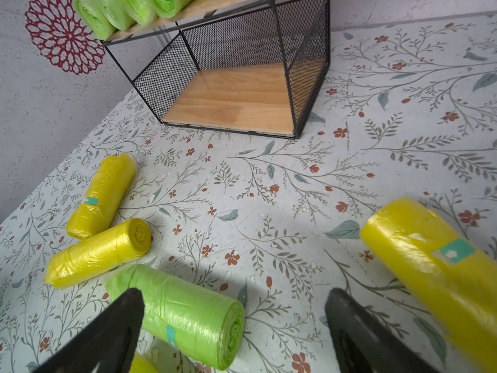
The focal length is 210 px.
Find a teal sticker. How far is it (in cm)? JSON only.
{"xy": [457, 250], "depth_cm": 13.6}
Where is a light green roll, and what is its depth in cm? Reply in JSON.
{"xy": [94, 18], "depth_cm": 29.1}
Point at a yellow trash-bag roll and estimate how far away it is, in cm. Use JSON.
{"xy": [92, 216], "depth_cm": 30.8}
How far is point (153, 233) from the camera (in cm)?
30.2
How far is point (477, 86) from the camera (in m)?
0.24
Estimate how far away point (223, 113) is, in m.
0.37
